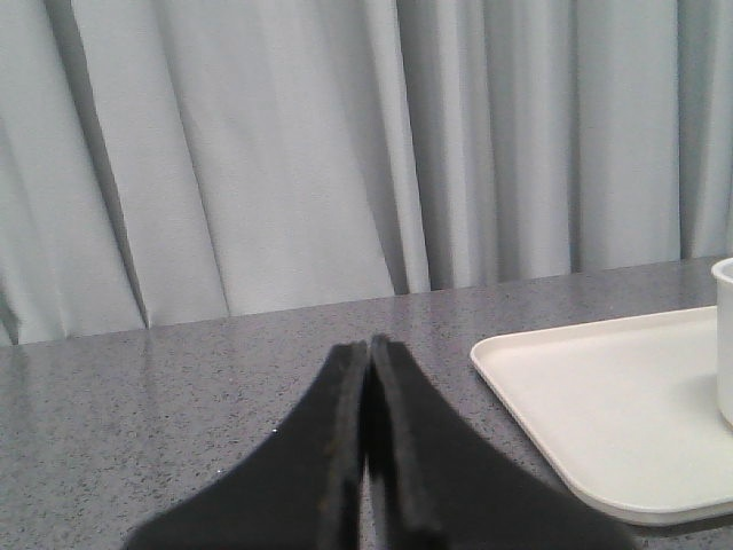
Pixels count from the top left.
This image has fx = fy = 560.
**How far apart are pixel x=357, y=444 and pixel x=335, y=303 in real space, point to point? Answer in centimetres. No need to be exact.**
~55 cm

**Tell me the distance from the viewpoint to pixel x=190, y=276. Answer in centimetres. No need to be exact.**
~61 cm

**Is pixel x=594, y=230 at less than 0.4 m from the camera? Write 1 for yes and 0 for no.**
0

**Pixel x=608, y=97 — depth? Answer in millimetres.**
~657 mm

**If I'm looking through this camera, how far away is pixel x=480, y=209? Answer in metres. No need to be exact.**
~0.67 m

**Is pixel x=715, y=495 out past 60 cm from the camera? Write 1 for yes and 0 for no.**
0

